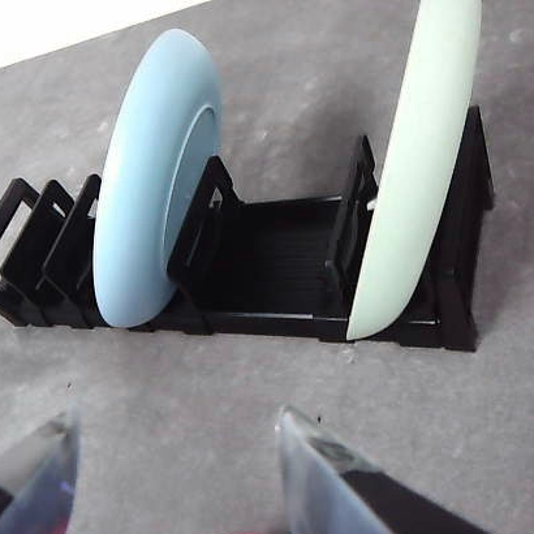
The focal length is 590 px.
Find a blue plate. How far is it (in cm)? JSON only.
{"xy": [166, 133], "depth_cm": 31.9}
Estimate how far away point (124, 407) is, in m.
0.44
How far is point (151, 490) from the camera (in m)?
0.39
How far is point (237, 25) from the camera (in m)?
0.66
